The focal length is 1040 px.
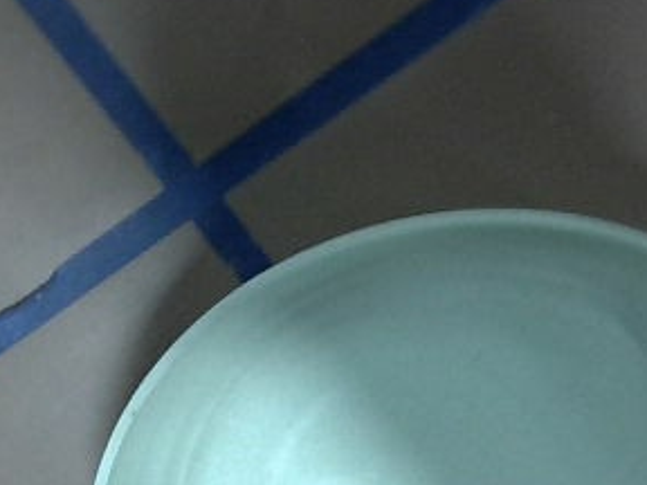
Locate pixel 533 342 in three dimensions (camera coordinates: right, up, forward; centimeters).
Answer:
(5.4, -2.6, 27.1)

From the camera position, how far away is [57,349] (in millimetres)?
271

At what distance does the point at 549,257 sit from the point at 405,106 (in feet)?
0.163

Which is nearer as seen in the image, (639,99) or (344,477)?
(639,99)

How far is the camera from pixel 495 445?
281 mm

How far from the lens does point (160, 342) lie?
0.891 feet

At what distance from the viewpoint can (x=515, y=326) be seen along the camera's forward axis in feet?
0.884

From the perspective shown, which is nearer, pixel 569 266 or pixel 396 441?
pixel 569 266

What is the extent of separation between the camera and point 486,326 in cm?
26.9

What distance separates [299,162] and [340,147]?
11 mm

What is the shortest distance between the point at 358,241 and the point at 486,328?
0.049m

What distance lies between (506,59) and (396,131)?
0.100 ft

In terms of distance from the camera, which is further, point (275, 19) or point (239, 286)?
point (239, 286)

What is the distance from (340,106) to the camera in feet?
0.832

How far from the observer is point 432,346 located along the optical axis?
27.1 cm

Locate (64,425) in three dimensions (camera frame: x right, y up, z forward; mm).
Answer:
(-71, -50, 278)

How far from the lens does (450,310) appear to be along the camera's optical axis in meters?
0.267

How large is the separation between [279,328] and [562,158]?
0.081 m

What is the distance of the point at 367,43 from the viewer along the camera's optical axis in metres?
0.249

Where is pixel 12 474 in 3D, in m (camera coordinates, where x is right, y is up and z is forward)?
(-0.087, -0.065, 0.282)

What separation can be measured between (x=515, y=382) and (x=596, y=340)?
0.023 metres
